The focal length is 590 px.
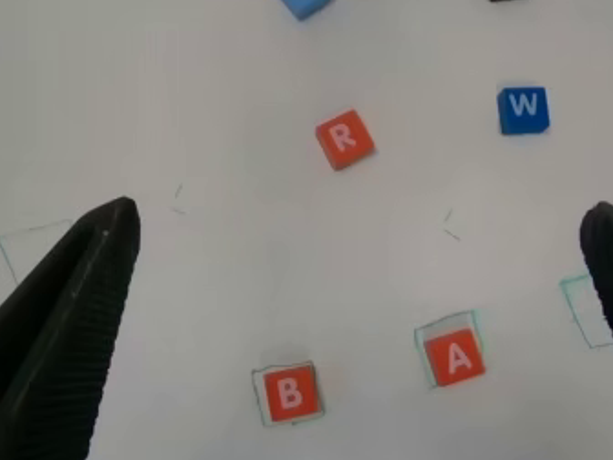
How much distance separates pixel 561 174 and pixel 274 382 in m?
0.246

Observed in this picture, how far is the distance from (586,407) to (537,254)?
0.106 meters

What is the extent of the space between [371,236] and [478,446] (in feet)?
0.501

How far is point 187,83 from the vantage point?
0.416 m

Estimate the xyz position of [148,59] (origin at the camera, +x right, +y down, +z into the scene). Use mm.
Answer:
(-111, -120, 418)

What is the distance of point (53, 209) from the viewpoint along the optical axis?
39.5 cm

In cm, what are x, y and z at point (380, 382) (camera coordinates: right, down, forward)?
(4.8, 9.9, 38.1)

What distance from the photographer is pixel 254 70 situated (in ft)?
1.377

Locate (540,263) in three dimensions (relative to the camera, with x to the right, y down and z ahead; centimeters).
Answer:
(16.1, 2.3, 40.1)

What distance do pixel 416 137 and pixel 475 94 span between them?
0.181ft

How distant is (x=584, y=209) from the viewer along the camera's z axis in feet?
1.348

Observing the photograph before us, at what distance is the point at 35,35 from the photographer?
1.373 ft

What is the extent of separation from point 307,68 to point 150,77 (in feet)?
0.363

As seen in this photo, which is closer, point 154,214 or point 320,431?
point 320,431

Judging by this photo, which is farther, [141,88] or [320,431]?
[141,88]

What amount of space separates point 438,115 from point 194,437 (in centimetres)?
27.3

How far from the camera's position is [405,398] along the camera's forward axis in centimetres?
38.0

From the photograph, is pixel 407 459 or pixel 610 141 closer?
pixel 407 459

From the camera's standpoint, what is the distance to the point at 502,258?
1.315ft

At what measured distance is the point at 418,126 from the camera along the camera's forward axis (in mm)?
417

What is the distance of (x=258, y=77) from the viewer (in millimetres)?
419
